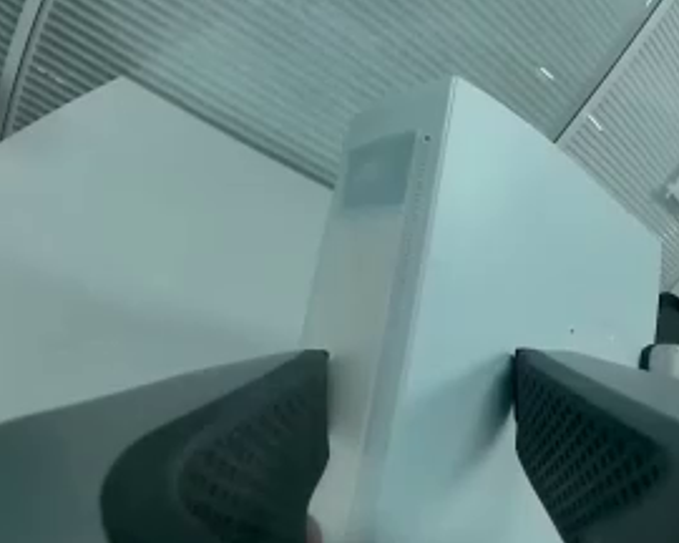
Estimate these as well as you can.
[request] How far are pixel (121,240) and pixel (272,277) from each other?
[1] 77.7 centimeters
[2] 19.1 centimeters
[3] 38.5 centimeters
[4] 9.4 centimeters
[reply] 2
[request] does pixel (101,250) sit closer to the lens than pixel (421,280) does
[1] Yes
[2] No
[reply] 2
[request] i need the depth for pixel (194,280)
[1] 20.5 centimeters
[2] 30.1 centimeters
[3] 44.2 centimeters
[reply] 3
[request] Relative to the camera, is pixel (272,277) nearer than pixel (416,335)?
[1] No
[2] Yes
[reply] 1
